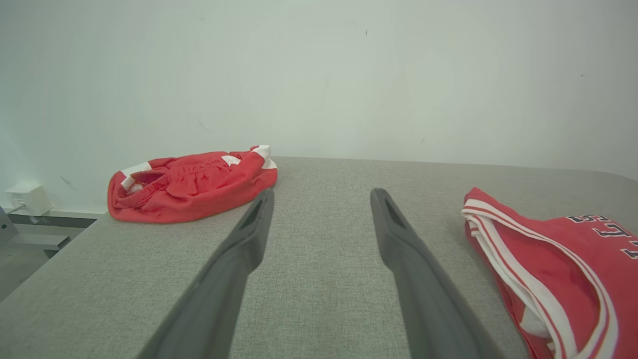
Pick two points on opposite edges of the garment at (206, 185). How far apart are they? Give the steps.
True size ≈ 25.1 cm
Edge pixels: (107, 198), (276, 176)
Size in pixels = sqrt((276 - 107)^2 + (198 - 176)^2) = 170 px
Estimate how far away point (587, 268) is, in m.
0.205
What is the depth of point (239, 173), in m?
0.315
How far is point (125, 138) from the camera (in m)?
0.658
